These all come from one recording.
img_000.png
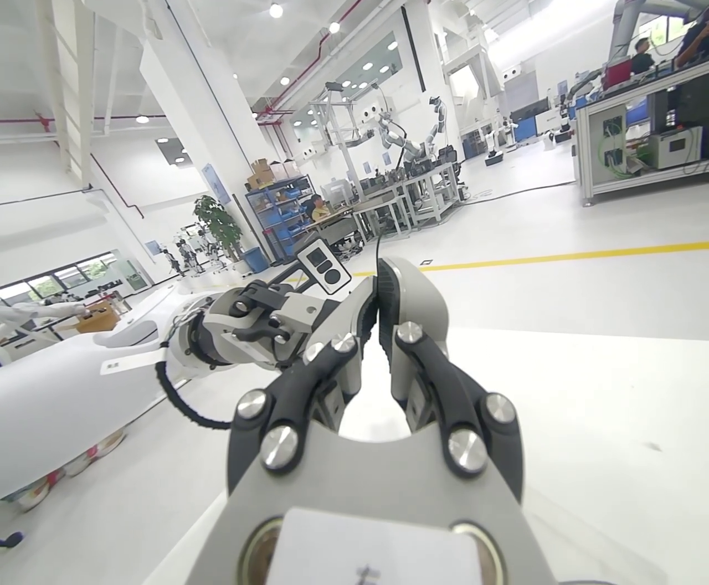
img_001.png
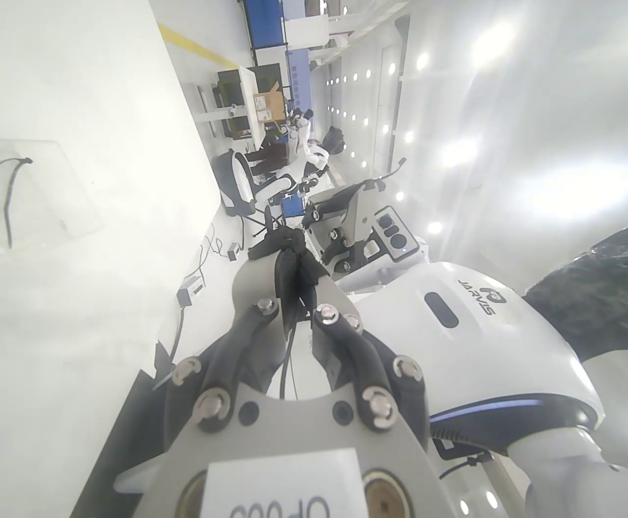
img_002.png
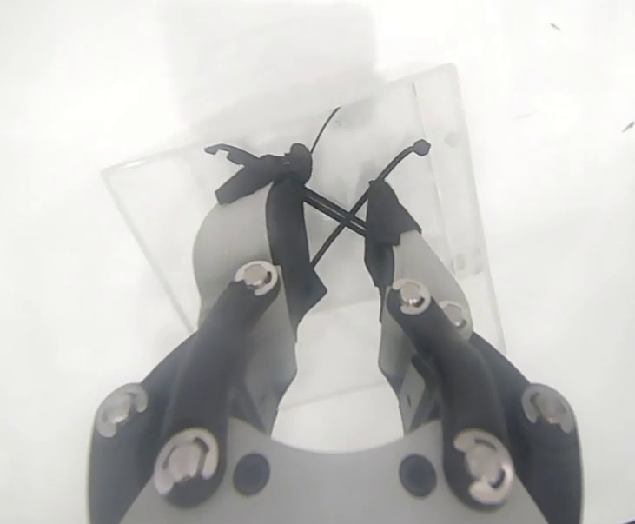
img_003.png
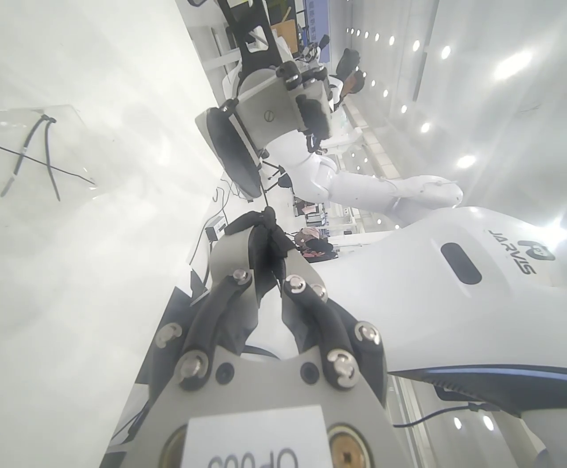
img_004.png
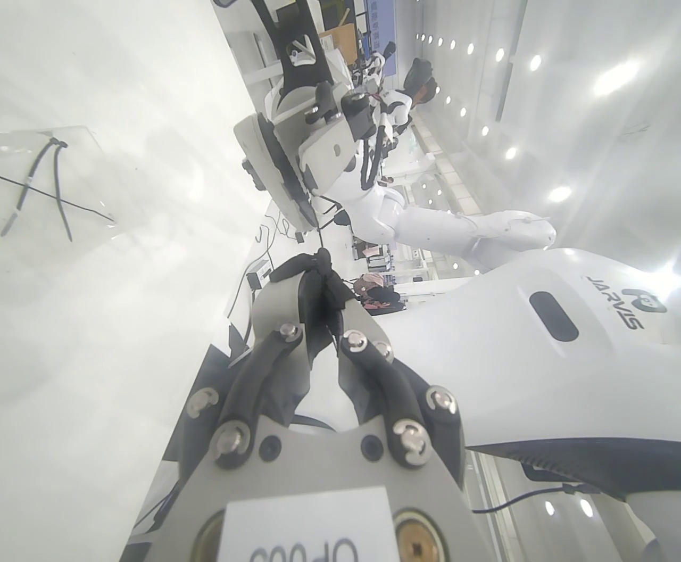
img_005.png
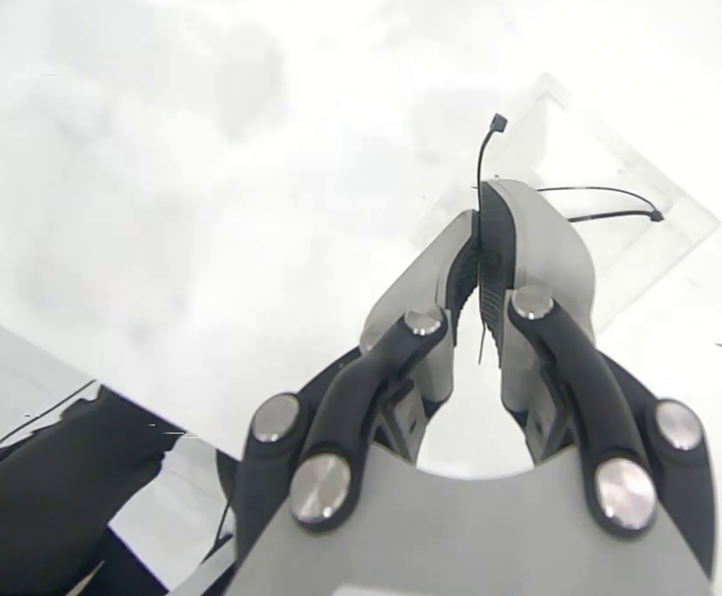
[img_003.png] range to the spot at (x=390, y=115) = 5.4 m
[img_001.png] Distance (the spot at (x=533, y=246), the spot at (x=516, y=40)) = 2.9 m
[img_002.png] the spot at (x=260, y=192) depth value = 0.1 m
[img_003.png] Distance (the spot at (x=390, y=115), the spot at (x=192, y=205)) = 6.7 m
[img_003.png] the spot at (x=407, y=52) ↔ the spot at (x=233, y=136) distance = 6.7 m
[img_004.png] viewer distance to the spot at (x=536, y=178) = 4.1 m
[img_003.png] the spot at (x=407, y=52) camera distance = 4.5 m
